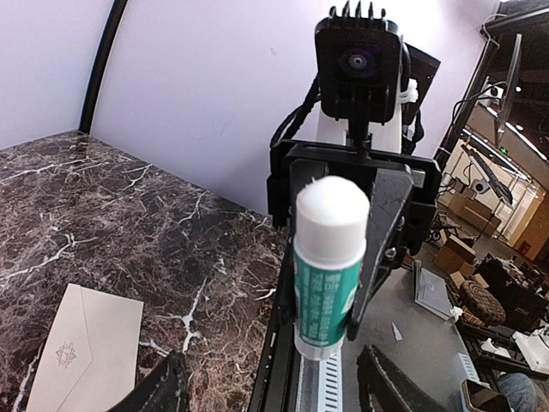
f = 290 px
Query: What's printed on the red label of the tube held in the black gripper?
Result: The label isn't red, it's teal green with light lettering I can't read clearly.
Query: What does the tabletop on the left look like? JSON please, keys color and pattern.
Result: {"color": "dark brown", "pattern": "marble look with pale veins"}
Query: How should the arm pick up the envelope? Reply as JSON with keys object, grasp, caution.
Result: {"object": "envelope", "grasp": "slide a finger under one edge and pinch lightly", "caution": "it's thin and lies flat, so avoid creasing it"}
Query: how far away is the envelope at (87, 352) from the camera in this shot
Answer in cm.
Result: It's roughly 25.8 cm from the lens.
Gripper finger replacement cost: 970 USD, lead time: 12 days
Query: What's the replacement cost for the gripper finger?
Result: 970 USD
Query: Could you tell me how far apart the envelope at (87, 352) and pixel (189, 67) really are (cm)?
Result: My estimate is 71.2 cm.
